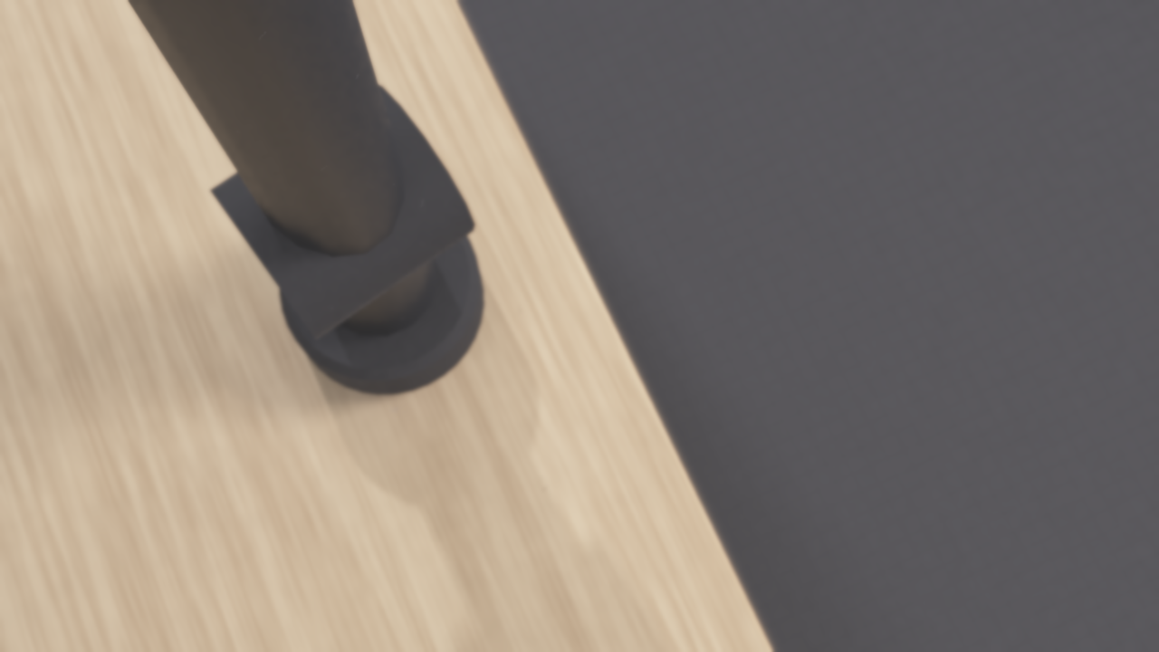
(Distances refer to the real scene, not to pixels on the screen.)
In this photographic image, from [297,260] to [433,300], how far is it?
0.380ft

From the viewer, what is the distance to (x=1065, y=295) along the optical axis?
1.484 m

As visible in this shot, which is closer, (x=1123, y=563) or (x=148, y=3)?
(x=148, y=3)

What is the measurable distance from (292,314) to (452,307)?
0.220 ft

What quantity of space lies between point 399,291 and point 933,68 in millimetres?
1174

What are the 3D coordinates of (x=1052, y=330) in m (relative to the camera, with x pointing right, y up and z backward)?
(0.514, -0.005, -1.473)

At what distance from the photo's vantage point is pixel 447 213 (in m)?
0.479

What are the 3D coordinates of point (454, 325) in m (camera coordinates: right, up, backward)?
(-0.053, 0.000, -0.569)

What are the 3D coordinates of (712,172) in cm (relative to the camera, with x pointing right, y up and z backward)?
(14.9, 17.3, -152.6)

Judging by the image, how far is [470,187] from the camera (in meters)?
0.623

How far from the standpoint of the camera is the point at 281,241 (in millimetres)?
460

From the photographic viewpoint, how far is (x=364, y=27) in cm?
64.6

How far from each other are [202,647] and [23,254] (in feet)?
0.650

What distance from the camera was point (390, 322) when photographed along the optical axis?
0.553m

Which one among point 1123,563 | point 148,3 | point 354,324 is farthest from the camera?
point 1123,563

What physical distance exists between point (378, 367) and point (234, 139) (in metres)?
0.208

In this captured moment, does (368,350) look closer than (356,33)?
No

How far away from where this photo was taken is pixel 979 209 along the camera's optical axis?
1512 mm

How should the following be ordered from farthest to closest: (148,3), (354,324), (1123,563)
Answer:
(1123,563), (354,324), (148,3)

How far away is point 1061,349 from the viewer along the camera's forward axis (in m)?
1.467

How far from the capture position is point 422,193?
471 millimetres

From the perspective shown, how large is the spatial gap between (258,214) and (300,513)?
0.556 ft

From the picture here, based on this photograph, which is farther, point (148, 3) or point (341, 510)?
point (341, 510)
